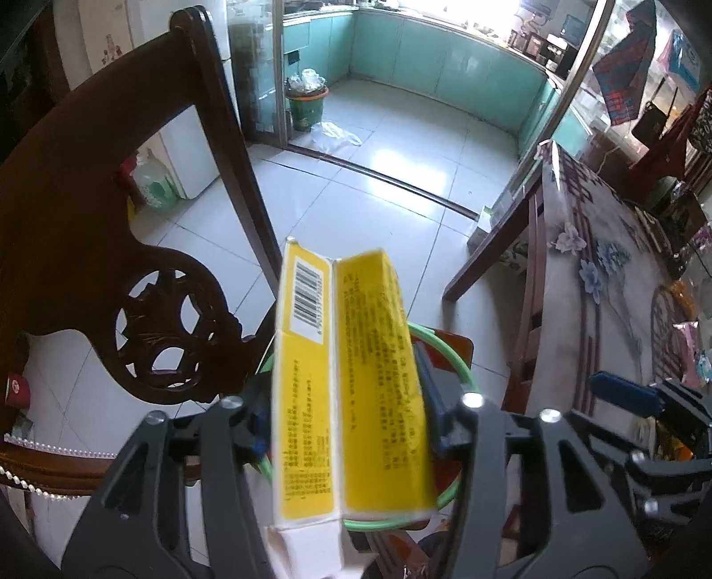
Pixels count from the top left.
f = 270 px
Where in the image do you see the yellow carton, and how far from the camera (in mm)?
x=351, y=391, 92mm
